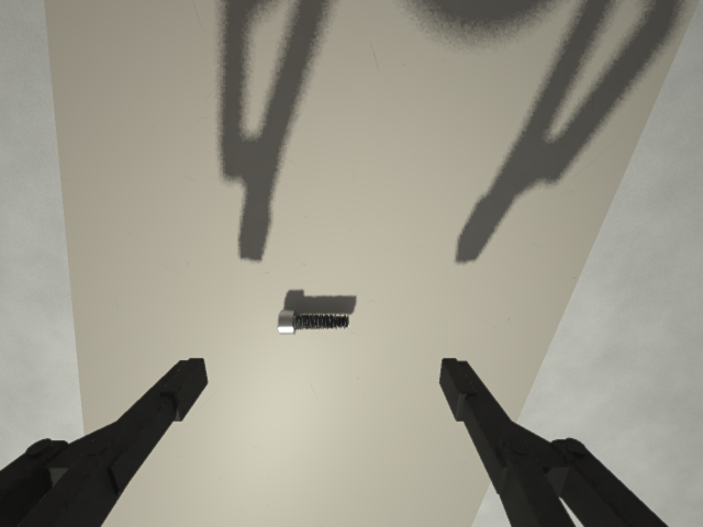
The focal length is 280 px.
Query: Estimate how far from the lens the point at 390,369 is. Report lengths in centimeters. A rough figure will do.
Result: 16cm
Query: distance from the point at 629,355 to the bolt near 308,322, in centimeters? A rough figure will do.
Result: 18cm
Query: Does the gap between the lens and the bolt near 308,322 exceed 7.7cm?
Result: Yes
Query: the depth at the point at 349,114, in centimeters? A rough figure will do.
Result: 12cm
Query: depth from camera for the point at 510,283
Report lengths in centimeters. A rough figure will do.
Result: 14cm
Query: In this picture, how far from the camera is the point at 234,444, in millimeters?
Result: 169mm
